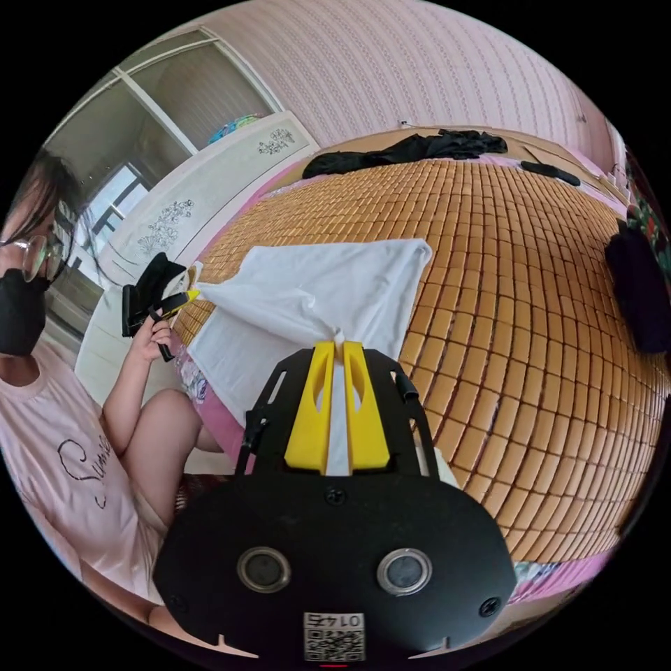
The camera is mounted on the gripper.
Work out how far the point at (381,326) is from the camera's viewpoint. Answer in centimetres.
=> Approximately 24.9 cm.
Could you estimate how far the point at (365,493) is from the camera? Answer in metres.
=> Approximately 0.044 m.
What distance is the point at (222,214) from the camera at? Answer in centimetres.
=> Approximately 98.8 cm.
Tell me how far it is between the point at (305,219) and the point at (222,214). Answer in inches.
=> Approximately 36.6 in.
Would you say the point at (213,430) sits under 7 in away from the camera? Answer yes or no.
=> No.
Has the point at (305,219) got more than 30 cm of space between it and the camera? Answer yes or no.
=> Yes.
